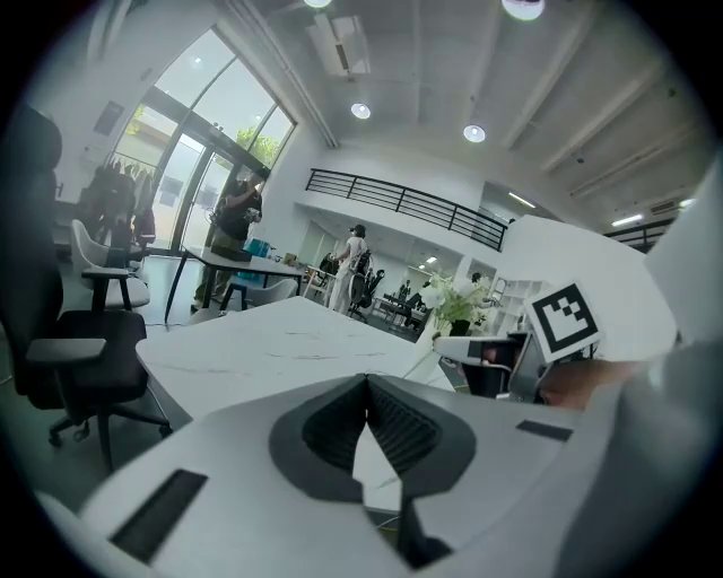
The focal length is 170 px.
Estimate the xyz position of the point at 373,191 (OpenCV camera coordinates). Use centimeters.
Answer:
(33.7, -285.7, 453.6)

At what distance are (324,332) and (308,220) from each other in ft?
20.650

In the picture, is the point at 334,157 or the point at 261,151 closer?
the point at 261,151

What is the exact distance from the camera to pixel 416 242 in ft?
15.223

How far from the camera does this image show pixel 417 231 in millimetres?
4199

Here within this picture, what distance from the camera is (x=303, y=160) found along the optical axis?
4.394 metres

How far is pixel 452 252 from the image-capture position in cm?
419.6

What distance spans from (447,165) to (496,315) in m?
4.283

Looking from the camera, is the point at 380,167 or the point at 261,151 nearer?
the point at 261,151

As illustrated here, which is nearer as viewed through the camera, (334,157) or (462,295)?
(462,295)

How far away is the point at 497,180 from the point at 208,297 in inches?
257.07

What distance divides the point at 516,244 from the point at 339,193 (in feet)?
16.307

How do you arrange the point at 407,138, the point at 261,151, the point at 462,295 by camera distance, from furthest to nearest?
1. the point at 407,138
2. the point at 261,151
3. the point at 462,295

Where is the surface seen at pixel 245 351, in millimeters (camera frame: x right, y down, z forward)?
(-264, 142, 332)

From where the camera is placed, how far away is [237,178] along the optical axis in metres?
3.173

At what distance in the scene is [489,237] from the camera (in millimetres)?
3948

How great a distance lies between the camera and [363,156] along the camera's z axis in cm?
454.7

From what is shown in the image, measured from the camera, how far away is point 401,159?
428.5 centimetres

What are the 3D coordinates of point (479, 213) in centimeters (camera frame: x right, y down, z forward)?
(318.6, -205.1, 385.1)

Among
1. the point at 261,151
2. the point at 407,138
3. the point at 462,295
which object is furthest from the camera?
the point at 407,138

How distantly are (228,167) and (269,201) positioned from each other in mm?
1393

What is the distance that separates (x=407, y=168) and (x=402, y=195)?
945mm

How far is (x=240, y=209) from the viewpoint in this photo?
1.617m
